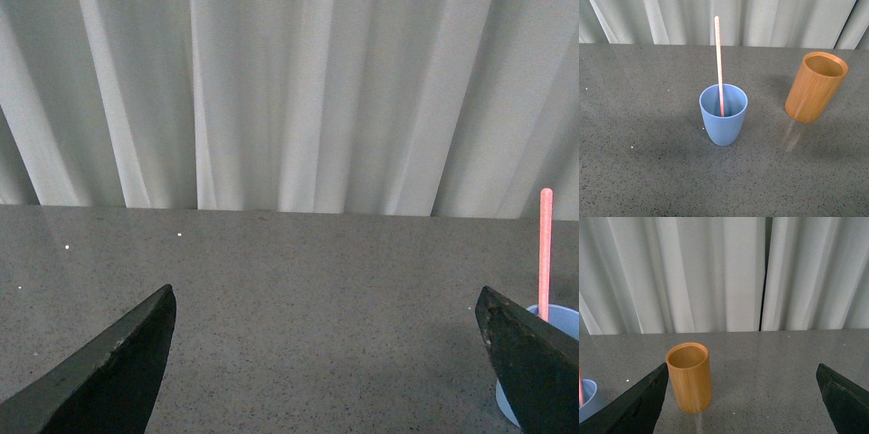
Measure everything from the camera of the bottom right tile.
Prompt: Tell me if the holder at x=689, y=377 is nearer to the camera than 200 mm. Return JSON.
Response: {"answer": false}

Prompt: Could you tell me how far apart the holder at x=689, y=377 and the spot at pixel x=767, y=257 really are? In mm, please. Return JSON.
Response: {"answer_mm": 433}

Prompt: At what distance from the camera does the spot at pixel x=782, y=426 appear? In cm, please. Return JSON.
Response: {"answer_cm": 34.8}

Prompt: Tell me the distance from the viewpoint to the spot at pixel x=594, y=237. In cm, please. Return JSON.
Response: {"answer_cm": 53.0}

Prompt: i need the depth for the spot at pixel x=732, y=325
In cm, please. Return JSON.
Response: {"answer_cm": 65.6}

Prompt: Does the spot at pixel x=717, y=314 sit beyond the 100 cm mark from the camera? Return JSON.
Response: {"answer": false}

